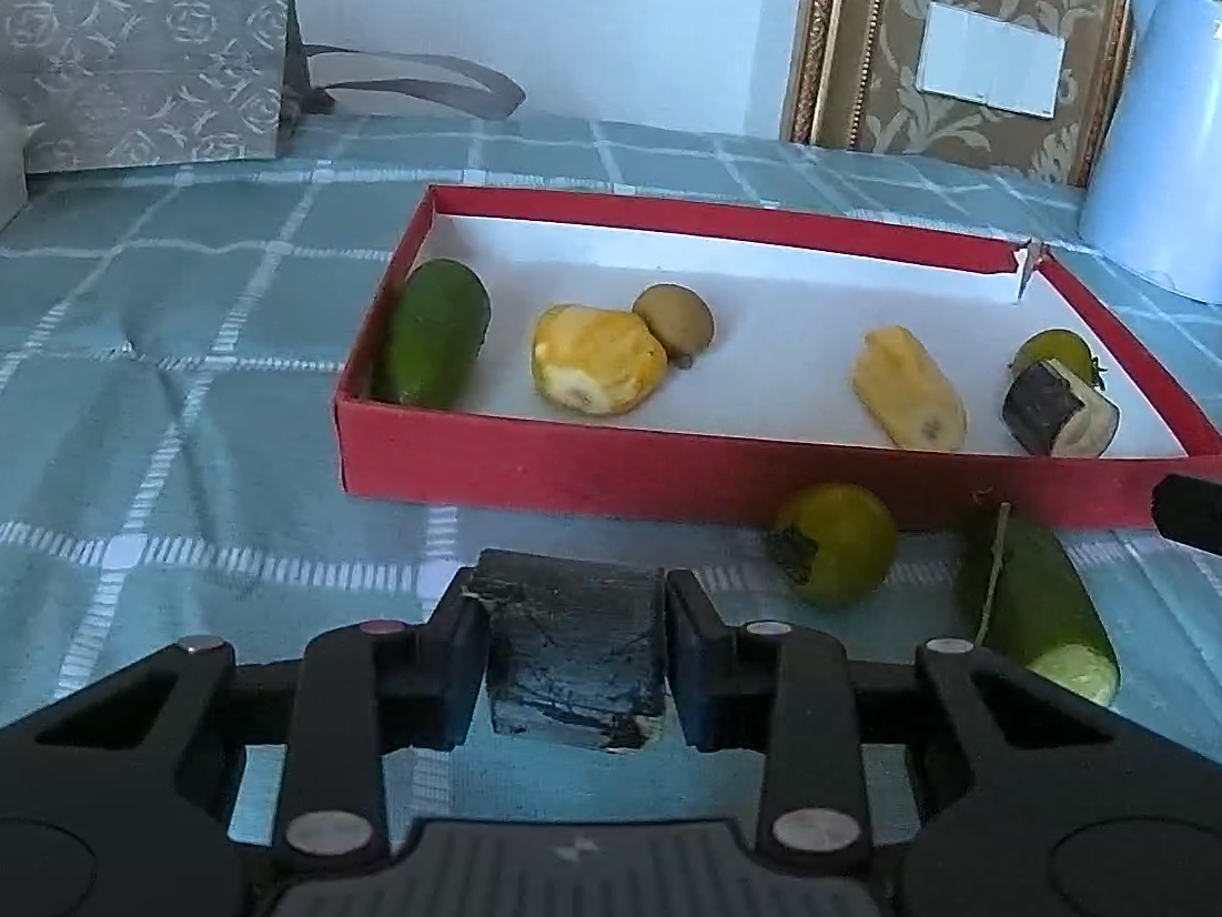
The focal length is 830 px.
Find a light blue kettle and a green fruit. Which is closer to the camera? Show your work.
Light blue kettle: at (1178, 209), depth ≈ 48.0 cm
Green fruit: at (437, 324), depth ≈ 26.5 cm
Depths: 26.5 < 48.0
Closer to the camera: green fruit
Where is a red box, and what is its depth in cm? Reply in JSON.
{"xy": [529, 459], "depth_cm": 22.6}
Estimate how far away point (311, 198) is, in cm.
43.5
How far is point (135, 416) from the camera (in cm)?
25.3
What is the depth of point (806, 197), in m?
0.533
